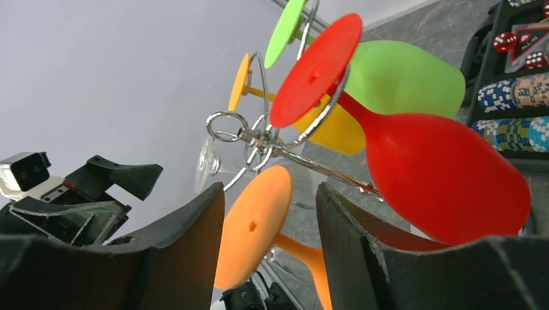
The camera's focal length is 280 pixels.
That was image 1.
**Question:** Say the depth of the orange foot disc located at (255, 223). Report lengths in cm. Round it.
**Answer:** 16

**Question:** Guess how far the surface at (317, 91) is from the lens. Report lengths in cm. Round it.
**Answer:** 14

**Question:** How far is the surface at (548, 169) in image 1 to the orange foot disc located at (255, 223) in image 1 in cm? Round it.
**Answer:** 34

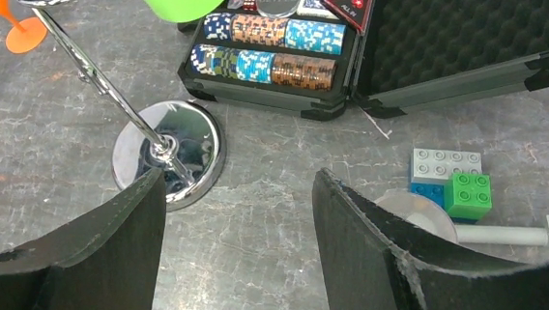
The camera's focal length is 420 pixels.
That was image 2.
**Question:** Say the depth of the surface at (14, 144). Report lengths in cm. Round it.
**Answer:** 56

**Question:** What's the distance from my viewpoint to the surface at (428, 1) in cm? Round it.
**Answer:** 47

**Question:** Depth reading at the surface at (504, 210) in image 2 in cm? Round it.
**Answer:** 44

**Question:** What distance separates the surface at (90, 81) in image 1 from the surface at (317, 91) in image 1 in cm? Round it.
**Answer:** 72

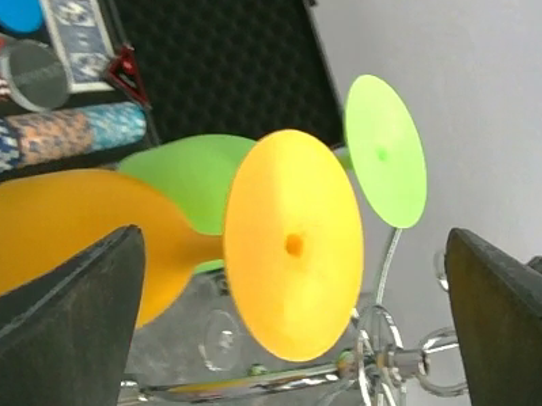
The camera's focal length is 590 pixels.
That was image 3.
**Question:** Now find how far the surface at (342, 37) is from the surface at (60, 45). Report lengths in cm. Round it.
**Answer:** 54

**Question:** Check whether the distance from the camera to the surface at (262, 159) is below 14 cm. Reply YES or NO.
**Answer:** NO

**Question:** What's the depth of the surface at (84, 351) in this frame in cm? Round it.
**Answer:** 11

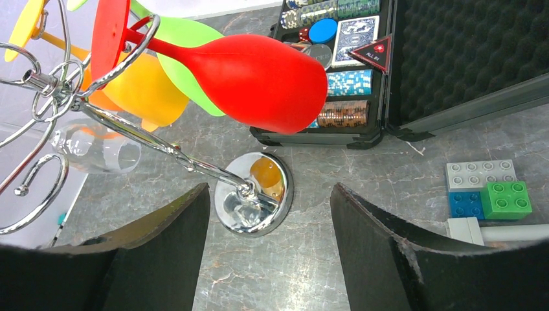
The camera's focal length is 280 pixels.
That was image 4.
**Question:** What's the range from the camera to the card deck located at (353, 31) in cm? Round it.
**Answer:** 45

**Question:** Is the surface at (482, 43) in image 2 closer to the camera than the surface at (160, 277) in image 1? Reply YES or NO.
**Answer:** NO

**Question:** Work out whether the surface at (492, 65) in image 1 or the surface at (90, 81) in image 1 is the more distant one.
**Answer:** surface at (90, 81) in image 1

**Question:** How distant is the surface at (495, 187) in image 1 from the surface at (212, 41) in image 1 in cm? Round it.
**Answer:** 76

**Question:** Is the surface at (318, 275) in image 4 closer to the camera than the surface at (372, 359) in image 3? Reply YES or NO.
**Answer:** NO

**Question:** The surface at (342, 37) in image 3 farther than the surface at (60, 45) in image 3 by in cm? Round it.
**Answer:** 43

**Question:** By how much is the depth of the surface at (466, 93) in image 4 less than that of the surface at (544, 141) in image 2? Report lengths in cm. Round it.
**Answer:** 17

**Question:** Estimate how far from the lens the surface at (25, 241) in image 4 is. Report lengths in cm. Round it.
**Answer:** 69

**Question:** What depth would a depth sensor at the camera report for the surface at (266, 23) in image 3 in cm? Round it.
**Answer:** 64

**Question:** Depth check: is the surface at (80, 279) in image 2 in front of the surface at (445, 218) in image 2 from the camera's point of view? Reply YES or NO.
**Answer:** YES

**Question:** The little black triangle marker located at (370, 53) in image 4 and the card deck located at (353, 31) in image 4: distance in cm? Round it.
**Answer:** 6

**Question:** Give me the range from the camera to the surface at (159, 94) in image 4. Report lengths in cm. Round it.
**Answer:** 35

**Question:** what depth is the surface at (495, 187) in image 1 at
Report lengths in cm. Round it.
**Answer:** 16

